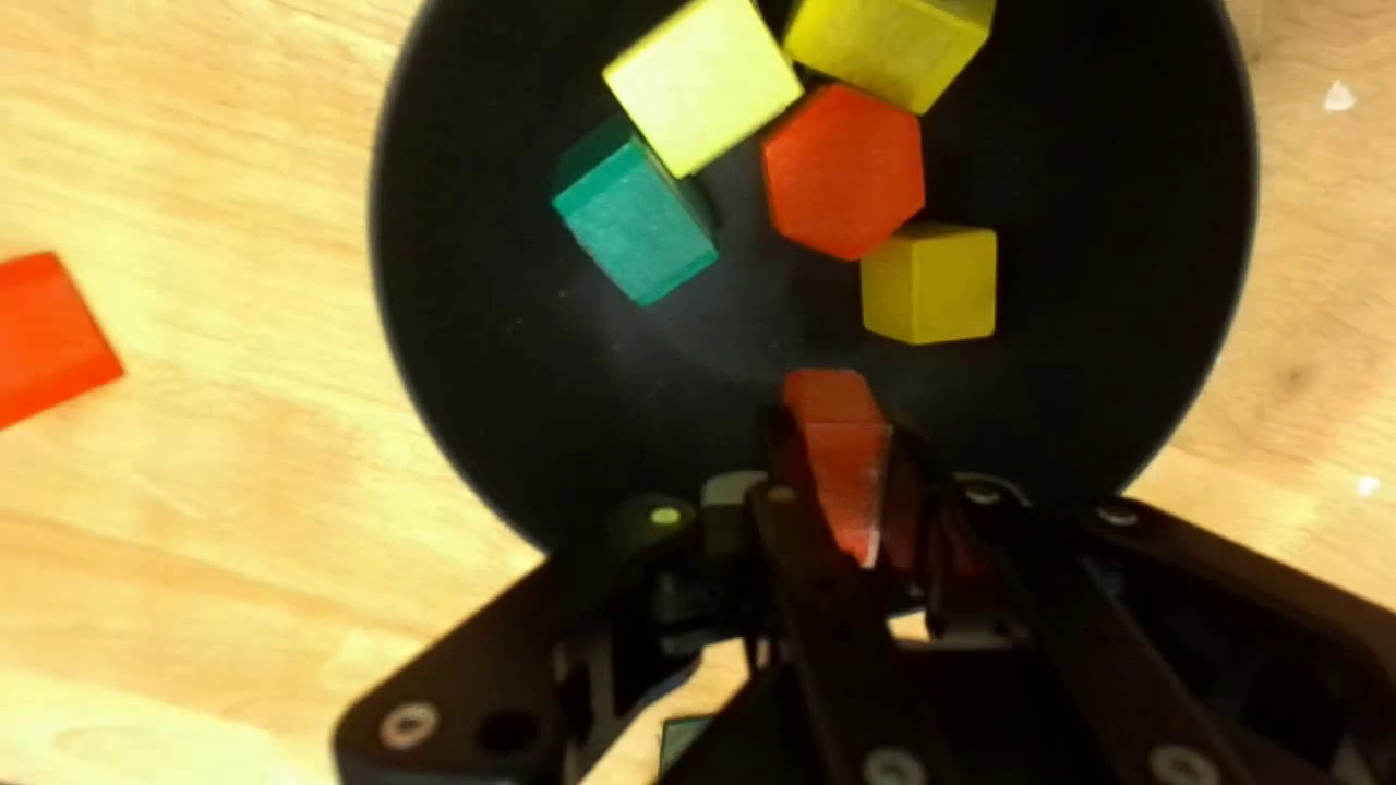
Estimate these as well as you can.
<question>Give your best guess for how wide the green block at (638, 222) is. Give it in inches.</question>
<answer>1.3 in.</answer>
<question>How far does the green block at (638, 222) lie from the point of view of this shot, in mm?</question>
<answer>180 mm.</answer>
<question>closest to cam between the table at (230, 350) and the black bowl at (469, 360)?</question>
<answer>The black bowl.</answer>
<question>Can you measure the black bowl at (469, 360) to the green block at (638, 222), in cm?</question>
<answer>5.1 cm.</answer>
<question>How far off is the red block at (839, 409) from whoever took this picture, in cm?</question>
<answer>16.2 cm.</answer>
